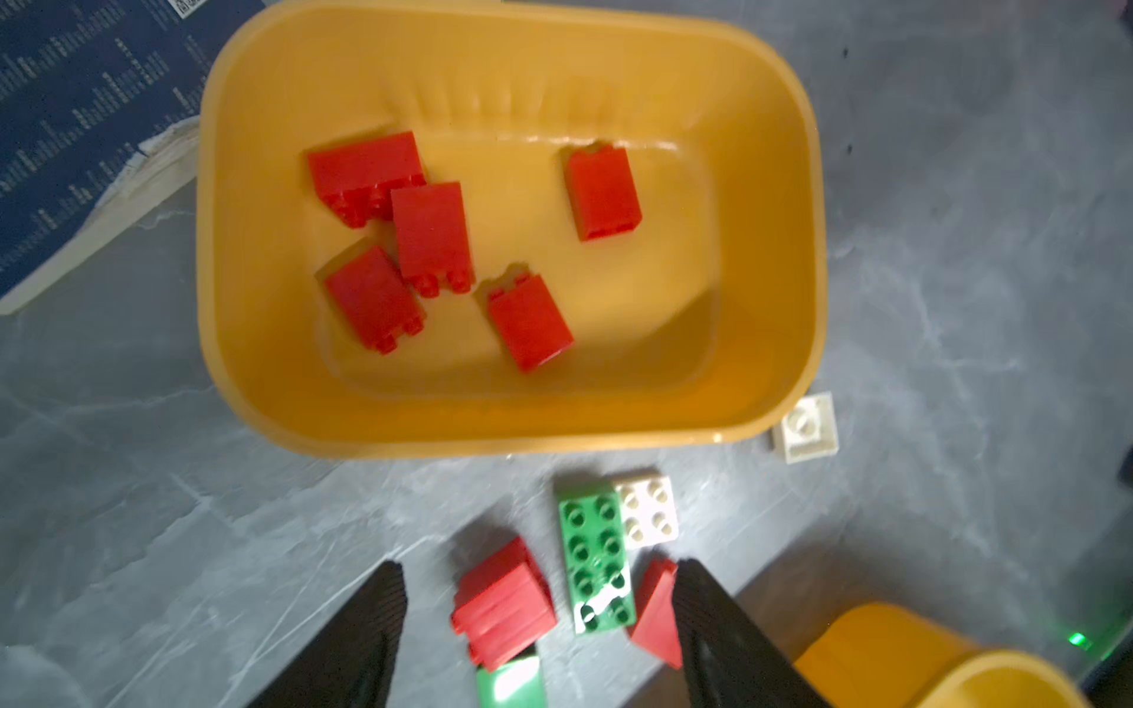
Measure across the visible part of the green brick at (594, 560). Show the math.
Real span ≈ 3.1 cm
Opposite edges: (566, 564), (626, 556)
Span in the image = sqrt((626 - 566)^2 + (564 - 556)^2) = 61 px
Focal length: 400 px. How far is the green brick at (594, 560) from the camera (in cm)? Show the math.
Depth = focal length * real span / span in the image = 400 * 3.1 / 61 = 20.3 cm
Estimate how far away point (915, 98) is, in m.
0.251
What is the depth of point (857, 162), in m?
0.245
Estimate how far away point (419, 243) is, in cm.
17.9
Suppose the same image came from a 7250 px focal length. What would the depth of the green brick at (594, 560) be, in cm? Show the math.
Depth = focal length * real span / span in the image = 7250 * 3.1 / 61 = 368.4 cm
